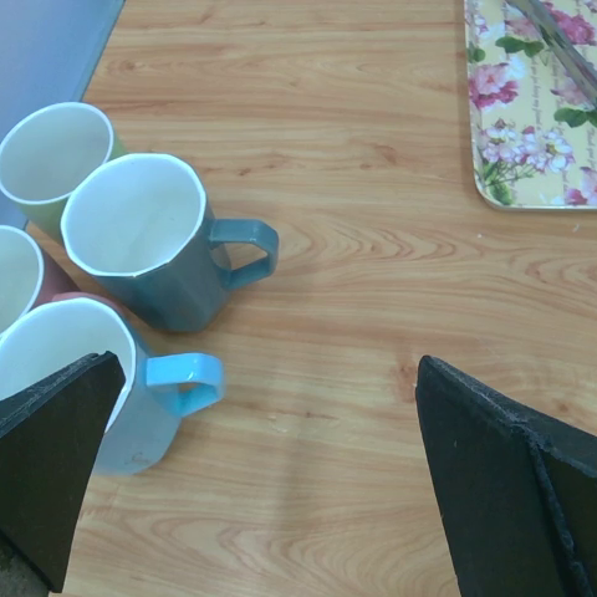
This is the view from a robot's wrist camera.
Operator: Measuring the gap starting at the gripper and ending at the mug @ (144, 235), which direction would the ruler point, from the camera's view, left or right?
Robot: left
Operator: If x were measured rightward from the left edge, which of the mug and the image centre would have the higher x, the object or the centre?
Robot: the centre
